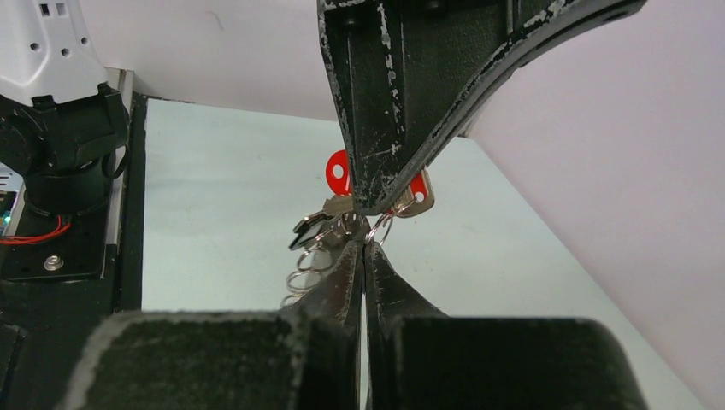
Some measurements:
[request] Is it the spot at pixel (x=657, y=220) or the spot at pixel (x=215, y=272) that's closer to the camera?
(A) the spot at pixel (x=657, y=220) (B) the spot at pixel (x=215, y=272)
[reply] (B)
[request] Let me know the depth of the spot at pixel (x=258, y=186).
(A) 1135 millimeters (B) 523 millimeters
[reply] (B)
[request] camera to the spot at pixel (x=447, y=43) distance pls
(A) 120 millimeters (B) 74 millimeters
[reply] (A)
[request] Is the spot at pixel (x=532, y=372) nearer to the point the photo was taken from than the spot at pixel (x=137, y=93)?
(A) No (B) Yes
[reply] (B)
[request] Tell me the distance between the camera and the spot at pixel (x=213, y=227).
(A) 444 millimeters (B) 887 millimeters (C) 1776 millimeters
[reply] (A)
